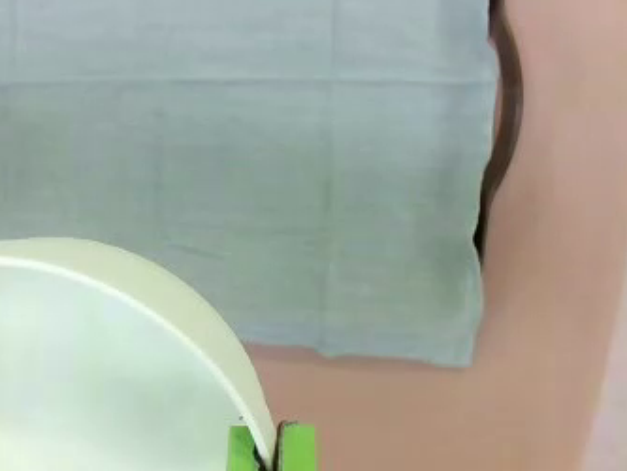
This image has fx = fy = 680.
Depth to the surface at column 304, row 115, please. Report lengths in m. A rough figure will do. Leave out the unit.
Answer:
0.43
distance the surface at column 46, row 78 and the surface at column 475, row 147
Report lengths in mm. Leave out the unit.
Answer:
286
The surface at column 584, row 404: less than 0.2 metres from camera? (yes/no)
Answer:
No.
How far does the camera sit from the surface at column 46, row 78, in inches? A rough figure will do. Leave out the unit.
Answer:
17
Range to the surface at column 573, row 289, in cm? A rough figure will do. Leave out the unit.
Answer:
44
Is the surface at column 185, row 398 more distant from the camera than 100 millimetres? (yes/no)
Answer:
Yes.
